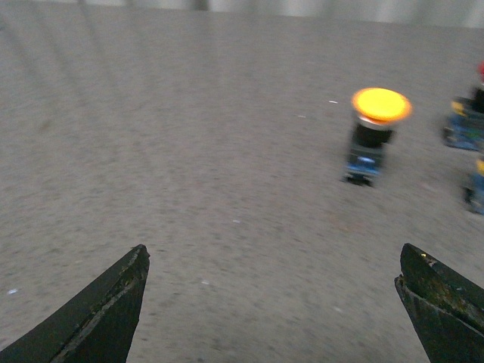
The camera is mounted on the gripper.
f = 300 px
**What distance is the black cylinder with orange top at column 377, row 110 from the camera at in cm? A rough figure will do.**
23 cm.

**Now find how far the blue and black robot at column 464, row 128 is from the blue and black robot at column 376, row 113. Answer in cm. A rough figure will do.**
12 cm.

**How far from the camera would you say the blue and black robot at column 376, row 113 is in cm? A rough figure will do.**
23 cm.

